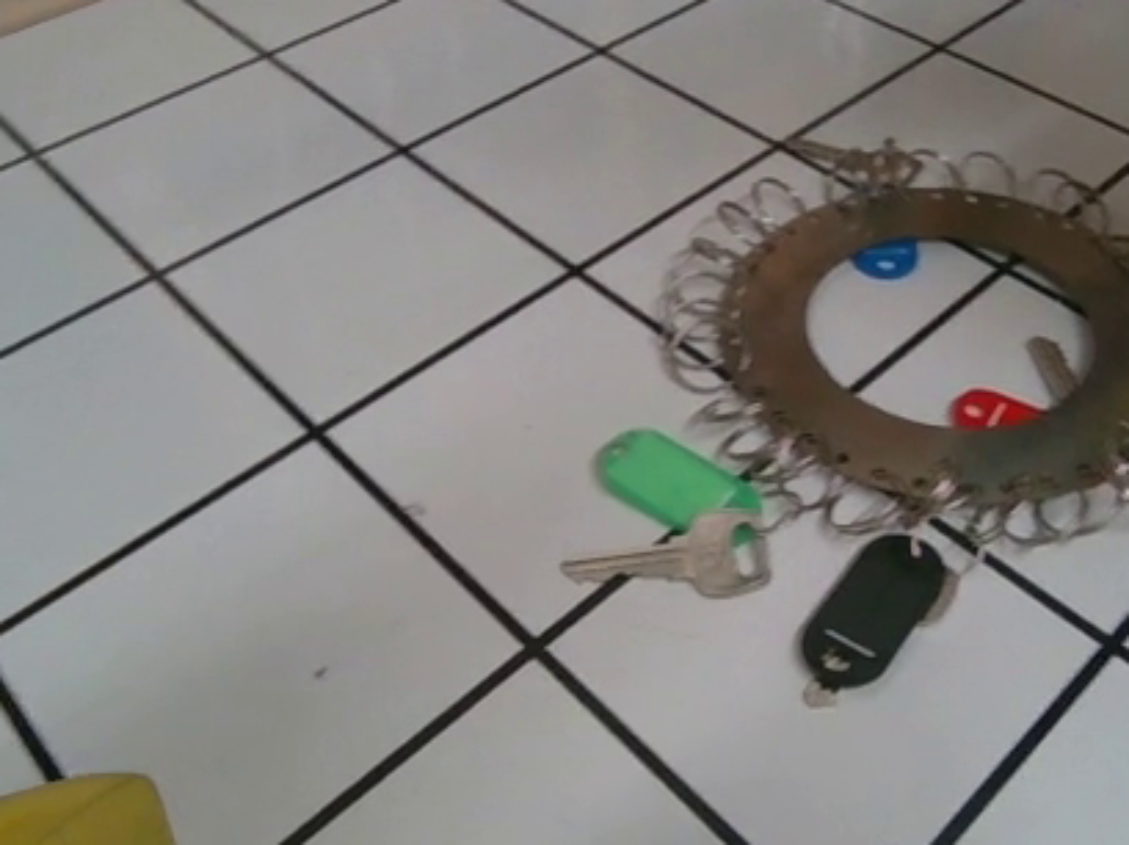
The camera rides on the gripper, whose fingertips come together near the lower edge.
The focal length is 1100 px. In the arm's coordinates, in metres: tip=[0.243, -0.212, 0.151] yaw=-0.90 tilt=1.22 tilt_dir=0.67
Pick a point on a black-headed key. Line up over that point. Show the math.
Black-headed key: at (876, 617)
Spot straight below the gripper: below the image
Gap right in the image ≈ 0.043 m
Gap up in the image ≈ 0.112 m
Image right, in the arm's axes = (cos(yaw), sin(yaw)) = (cos(-0.90), sin(-0.90)) = (0.622, -0.783)
Image up, in the arm's axes = (-sin(yaw), cos(yaw)) = (0.783, 0.622)
Move = gap right × image right + gap up × image up = 0.043 × (0.622, -0.783) + 0.112 × (0.783, 0.622) = (0.114, 0.036) m
New position = tip + move = (0.243, -0.212) + (0.114, 0.036) = (0.357, -0.176) m
Distance to move = √(0.114² + 0.036²) = 0.120 m
Lined up already (within 0.02 m)? 0.120 ≥ 0.02, so no
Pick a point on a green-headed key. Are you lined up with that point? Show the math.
Green-headed key: at (674, 487)
Spot straight below the gripper: below the image
Gap right in the image ≈ -0.008 m
Gap up in the image ≈ 0.153 m
Image right, in the arm's axes = (cos(yaw), sin(yaw)) = (cos(-0.90), sin(-0.90)) = (0.622, -0.783)
Image up, in the arm's axes = (-sin(yaw), cos(yaw)) = (0.783, 0.622)
Move = gap right × image right + gap up × image up = -0.008 × (0.622, -0.783) + 0.153 × (0.783, 0.622) = (0.115, 0.101) m
New position = tip + move = (0.243, -0.212) + (0.115, 0.101) = (0.358, -0.111) m
Distance to move = √(0.115² + 0.101²) = 0.153 m
Lined up (within 0.02 m)? 0.153 ≥ 0.02, so no
